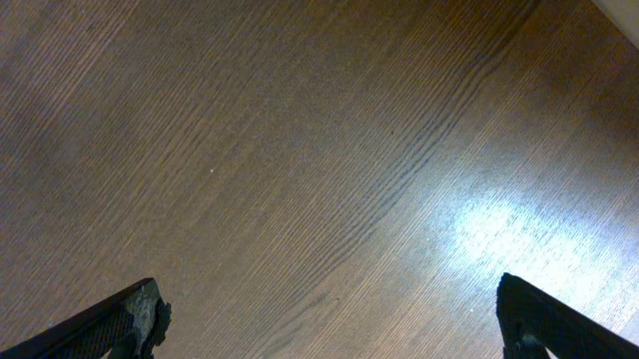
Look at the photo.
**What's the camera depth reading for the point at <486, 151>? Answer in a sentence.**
From where the picture was taken, the point at <486, 151> is about 30.3cm away.

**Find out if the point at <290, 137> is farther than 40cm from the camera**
no

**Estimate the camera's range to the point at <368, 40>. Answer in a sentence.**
Along the camera's viewing axis, the point at <368, 40> is 28.2cm out.

